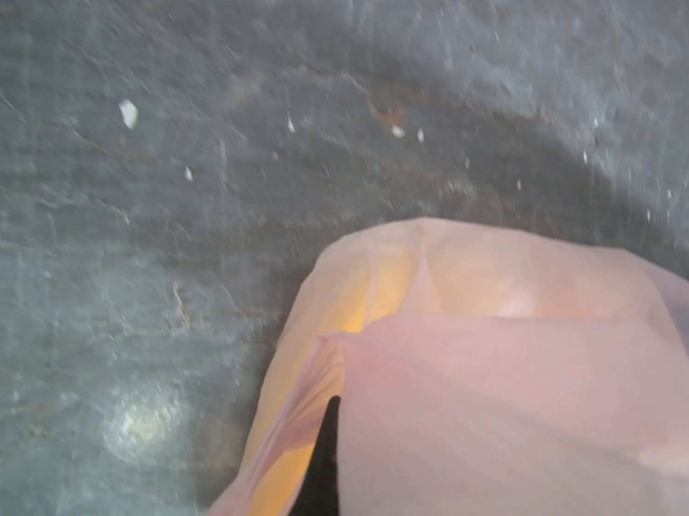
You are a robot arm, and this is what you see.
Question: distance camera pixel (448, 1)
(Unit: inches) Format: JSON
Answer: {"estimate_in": 6.8}

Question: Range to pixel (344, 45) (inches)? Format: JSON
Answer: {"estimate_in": 6.2}

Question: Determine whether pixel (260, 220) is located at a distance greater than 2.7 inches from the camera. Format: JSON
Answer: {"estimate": true}

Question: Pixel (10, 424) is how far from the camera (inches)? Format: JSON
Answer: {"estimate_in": 5.3}

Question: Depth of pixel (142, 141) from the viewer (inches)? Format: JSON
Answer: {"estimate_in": 5.5}

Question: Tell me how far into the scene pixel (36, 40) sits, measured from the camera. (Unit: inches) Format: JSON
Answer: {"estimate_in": 5.0}

